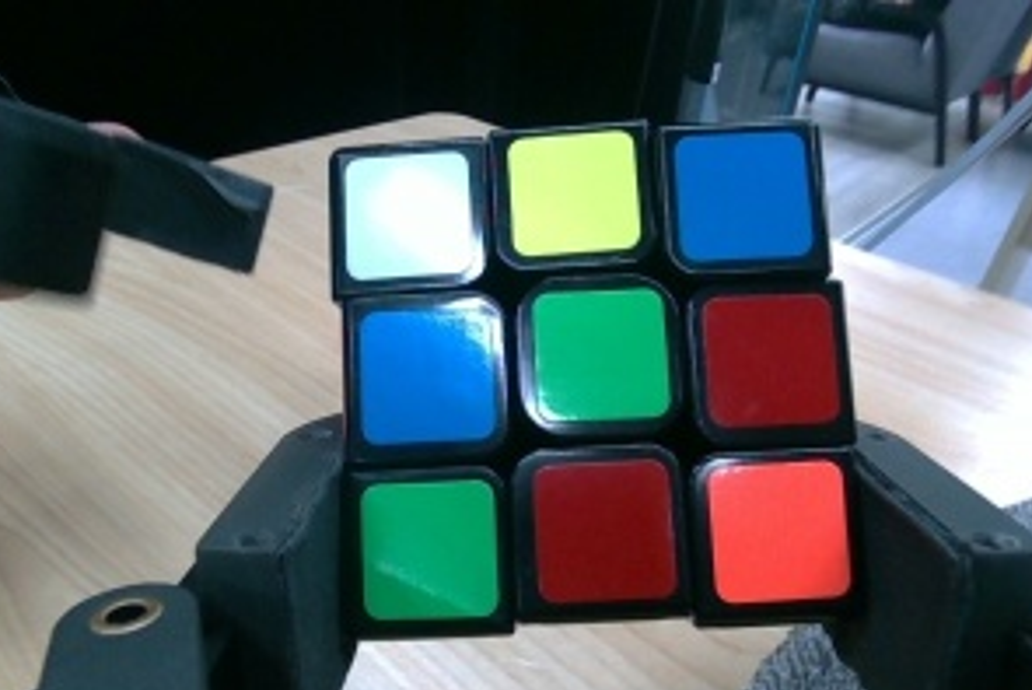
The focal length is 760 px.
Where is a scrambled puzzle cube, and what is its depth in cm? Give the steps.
Pixel: (599, 411)
Edge pixels: (346, 387), (846, 366)
Span in the image = √((846 − 346)² + (387 − 366)²) = 500 px
True span ≈ 5.6 cm
Distance = focal length × true span / span in the image = 760 × 5.6 / 500 = 8.5 cm
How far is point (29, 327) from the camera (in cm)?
34.5
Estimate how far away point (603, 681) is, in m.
0.218
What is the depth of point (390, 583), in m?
0.080
